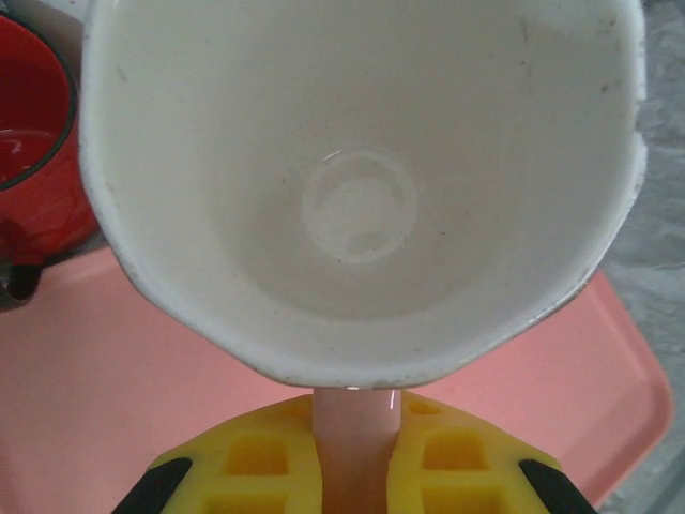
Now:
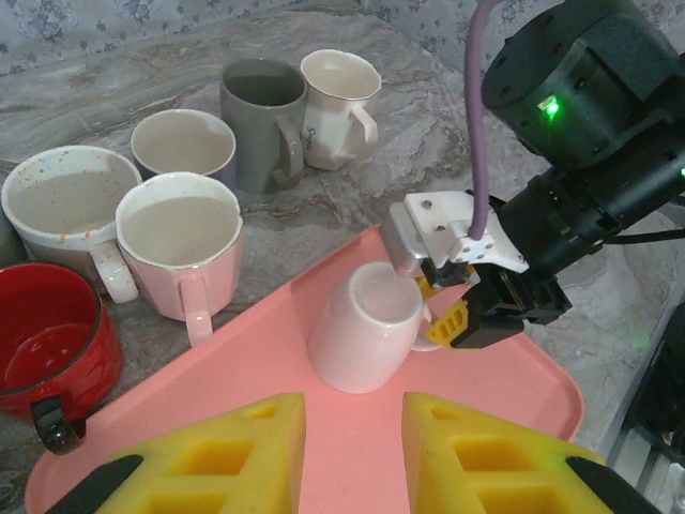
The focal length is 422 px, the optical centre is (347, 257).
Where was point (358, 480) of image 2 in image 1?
hidden
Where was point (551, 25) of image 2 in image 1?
moved
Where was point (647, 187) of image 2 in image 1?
moved
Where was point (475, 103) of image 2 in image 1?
moved
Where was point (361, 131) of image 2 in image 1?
out of view
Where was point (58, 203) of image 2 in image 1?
out of view
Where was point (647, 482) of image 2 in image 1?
out of view
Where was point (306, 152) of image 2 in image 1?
out of view
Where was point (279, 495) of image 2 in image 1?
on the gripper
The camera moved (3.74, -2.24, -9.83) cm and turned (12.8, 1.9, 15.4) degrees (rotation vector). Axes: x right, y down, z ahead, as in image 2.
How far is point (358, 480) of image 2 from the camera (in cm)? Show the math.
Match in image 1: hidden, so can't triangulate
Estimated depth ≈ 31.5 cm
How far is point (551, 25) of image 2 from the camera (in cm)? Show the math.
Match in image 1: it moved, so can't triangulate
Estimated depth ≈ 19.4 cm
